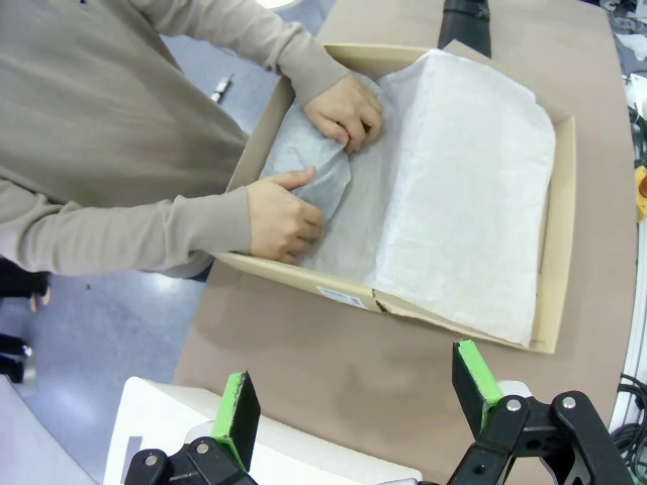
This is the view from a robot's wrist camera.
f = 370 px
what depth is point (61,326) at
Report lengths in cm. Its depth is about 198.6 cm.
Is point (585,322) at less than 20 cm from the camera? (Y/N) N
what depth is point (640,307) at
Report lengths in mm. 450 mm or so.
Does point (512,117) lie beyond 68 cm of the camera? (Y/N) N
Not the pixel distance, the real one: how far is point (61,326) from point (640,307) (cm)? roughly 279.4 cm
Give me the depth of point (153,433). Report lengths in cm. 39.4 cm from the camera.
